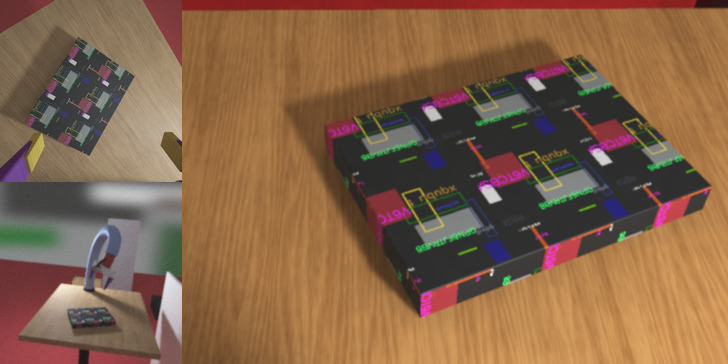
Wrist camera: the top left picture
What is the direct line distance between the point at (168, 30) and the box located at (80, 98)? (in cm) 159.1 cm.
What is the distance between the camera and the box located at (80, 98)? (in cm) 26.2 cm.
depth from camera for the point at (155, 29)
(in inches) 12.8 in.
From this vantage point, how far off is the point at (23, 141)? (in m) 0.265 m.
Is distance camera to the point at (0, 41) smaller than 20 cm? No.
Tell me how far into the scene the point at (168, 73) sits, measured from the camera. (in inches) 13.2 in.
